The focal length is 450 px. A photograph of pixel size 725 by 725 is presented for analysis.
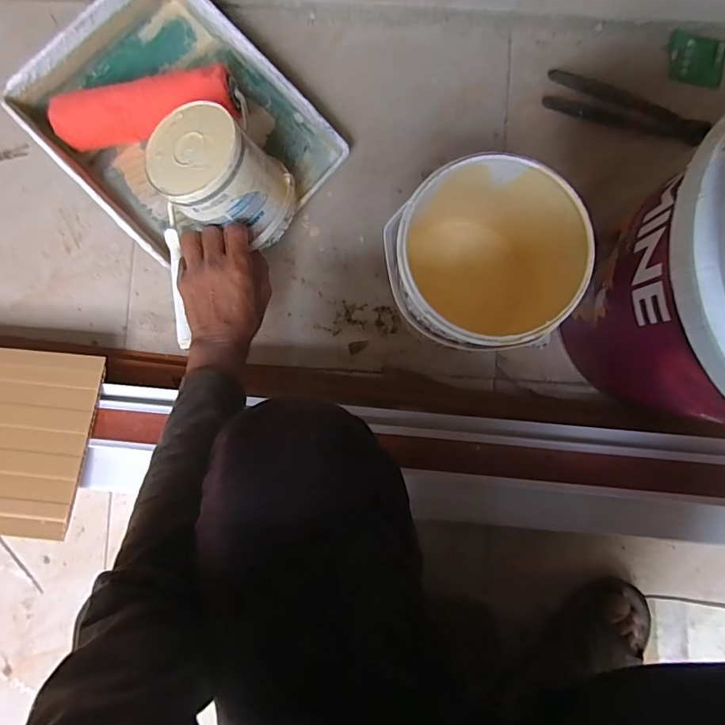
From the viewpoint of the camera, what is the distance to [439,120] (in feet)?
2.013

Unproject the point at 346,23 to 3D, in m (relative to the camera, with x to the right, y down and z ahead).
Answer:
(-0.021, -0.465, 0.613)

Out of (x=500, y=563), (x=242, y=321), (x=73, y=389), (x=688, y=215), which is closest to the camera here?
(x=688, y=215)

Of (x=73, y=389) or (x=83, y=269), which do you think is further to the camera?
(x=83, y=269)

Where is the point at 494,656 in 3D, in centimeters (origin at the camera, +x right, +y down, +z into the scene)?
(16.1, 35.9, 55.8)

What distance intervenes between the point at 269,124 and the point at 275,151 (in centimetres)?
3.6

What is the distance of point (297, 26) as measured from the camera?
24.17 inches

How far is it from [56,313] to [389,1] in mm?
615

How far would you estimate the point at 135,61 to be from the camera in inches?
24.55

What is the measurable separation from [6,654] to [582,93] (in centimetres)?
105.2

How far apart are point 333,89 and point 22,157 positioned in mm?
432

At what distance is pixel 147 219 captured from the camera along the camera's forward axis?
0.584 metres

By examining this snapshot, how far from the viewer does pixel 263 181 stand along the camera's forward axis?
0.486 metres

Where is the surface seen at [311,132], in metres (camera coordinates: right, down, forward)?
(-0.066, -0.300, 0.588)

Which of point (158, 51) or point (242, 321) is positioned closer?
point (242, 321)

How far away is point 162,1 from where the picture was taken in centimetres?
61.0

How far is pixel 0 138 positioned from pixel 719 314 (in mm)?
847

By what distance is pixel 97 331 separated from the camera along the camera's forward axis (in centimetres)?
60.9

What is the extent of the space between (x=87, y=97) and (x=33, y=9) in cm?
23.2

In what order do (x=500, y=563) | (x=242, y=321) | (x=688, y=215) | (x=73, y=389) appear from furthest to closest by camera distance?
(x=500, y=563), (x=73, y=389), (x=242, y=321), (x=688, y=215)

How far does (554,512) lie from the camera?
0.577m

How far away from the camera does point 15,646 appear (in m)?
0.610
